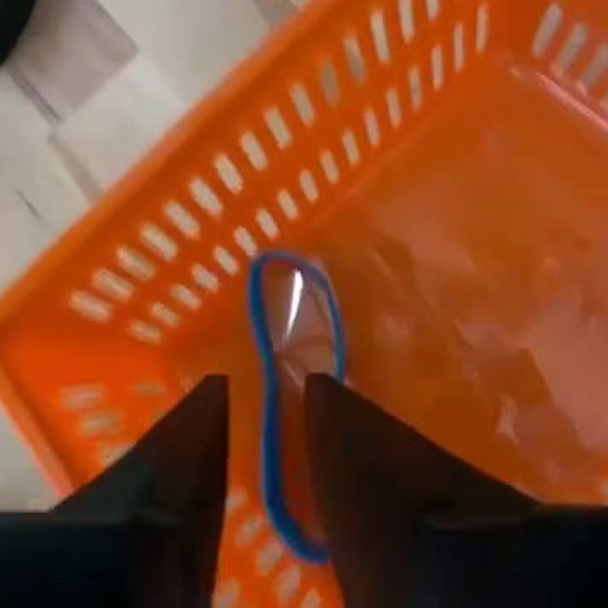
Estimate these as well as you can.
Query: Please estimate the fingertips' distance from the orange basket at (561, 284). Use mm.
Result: 75
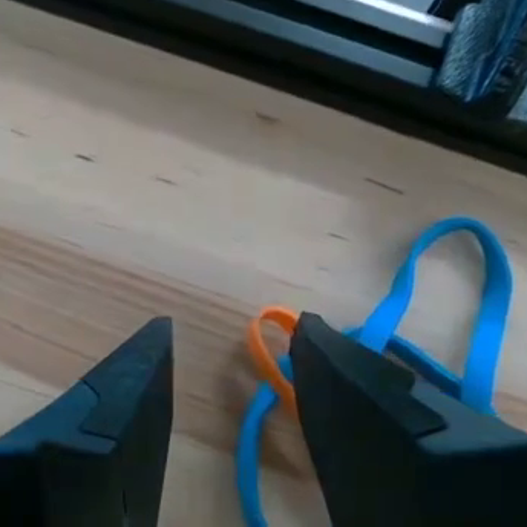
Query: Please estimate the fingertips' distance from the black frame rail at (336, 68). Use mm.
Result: 75
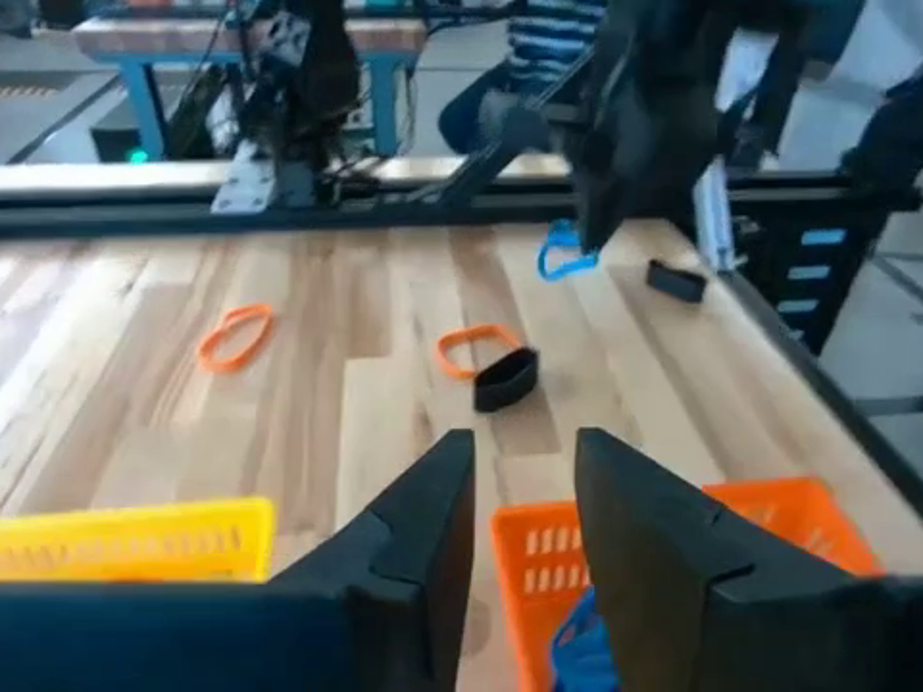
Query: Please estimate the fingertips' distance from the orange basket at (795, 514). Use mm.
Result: 228
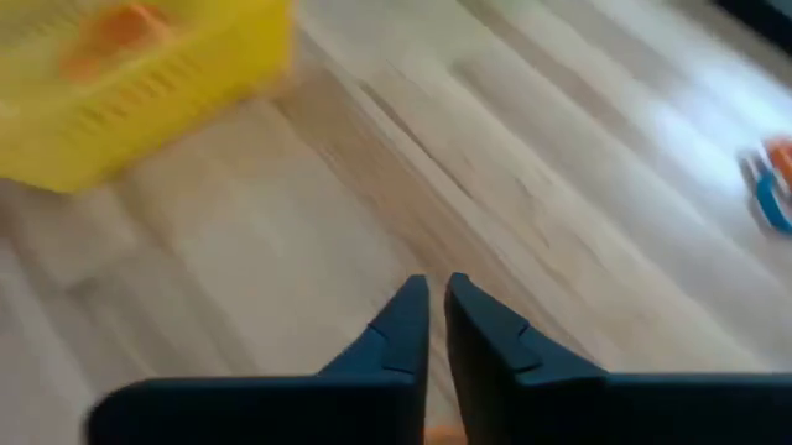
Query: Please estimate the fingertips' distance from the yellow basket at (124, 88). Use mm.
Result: 142
